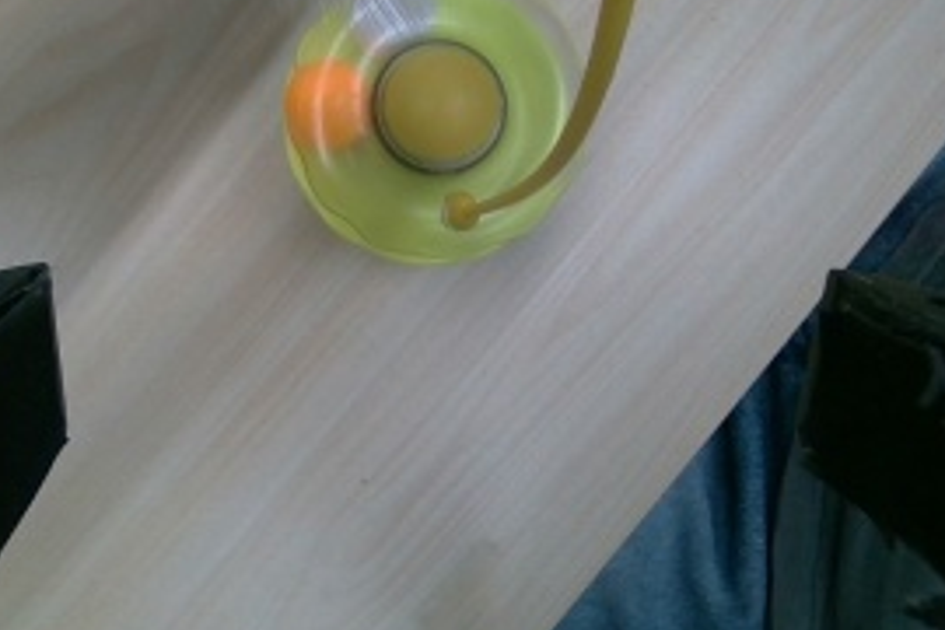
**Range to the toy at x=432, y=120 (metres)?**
approx. 0.207 metres

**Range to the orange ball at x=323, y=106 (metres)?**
approx. 0.210 metres

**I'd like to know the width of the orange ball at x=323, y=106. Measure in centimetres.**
approx. 2.4 centimetres

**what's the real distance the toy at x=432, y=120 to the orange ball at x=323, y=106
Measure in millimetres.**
approx. 30 millimetres

